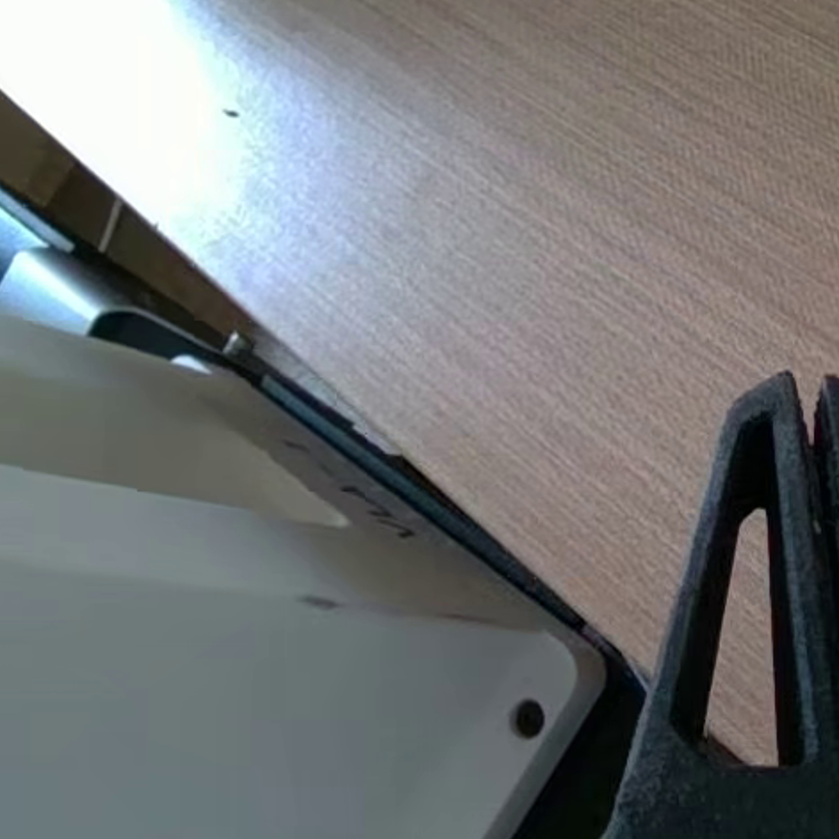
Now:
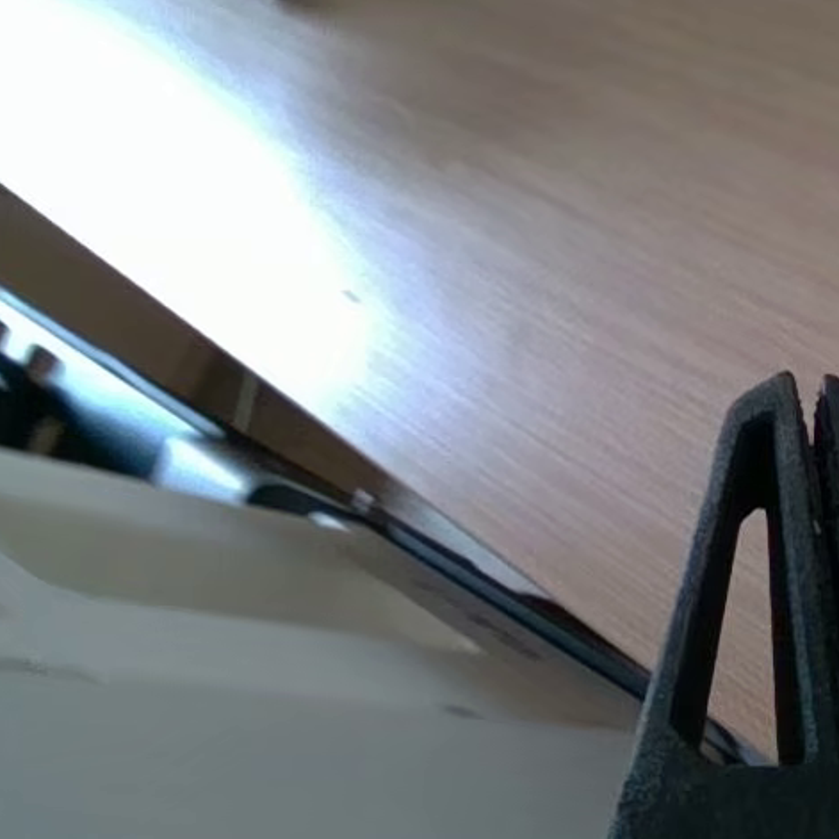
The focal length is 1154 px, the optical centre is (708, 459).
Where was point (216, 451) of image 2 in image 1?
[66, 270]
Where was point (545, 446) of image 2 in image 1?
[444, 314]
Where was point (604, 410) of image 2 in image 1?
[515, 282]
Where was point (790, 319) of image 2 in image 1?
[737, 204]
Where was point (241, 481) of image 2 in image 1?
[92, 307]
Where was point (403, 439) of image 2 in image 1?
[278, 284]
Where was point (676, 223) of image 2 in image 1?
[617, 76]
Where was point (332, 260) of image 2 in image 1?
[210, 68]
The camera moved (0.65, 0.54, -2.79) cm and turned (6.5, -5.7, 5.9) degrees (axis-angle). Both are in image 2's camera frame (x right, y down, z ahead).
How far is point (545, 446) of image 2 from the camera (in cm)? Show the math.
In image 1: (444, 314)
Lens distortion: small
Corrected for the turn = (444, 314) rotated by (-6.5, 5.7, -5.9) degrees = (557, 468)
Parallax in y = 468 − 446 = 22 px
Pixels from centre = 468 − 459 = 9 px
Depth = (focal length × move down − pixels from centre × move ahead) / parallax = (1154 × 0.54 − 9 × (-2.79)) / 22 = (623.16 − (-25.11)) / 22 = 648.27 / 22 = 29.5 cm
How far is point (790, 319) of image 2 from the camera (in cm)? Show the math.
In image 1: (737, 204)
Lens distortion: small
Corrected for the turn = (737, 204) rotated by (-6.5, 5.7, -5.9) degrees = (831, 330)
Parallax in x = 831 − 790 = 41 px
Pixels from centre = 831 − 708 = 123 px
Depth = (focal length × move right − pixels from centre × move ahead) / parallax = (1154 × 0.65 − 123 × (-2.79)) / 41 = (750.1 − (-343.17)) / 41 = 1093.27 / 41 = 26.7 cm
